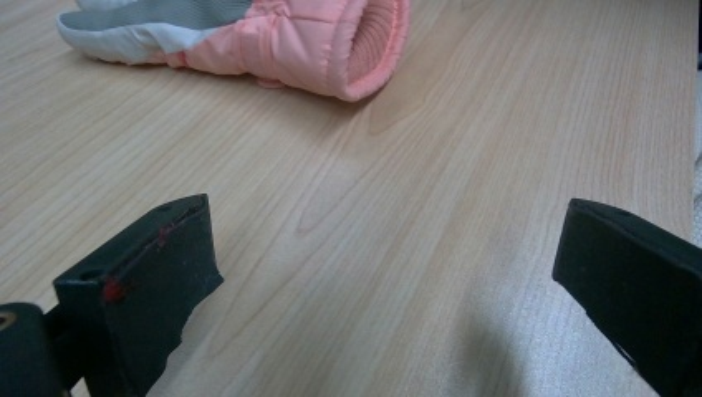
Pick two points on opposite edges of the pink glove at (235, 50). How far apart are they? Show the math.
Physical size ≈ 18.2 cm
Edge pixels: (80, 50), (401, 50)
Apparent size = 401 − 80 = 321 px
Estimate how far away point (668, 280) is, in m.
0.061
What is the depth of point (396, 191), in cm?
14.5
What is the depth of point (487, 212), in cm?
13.8
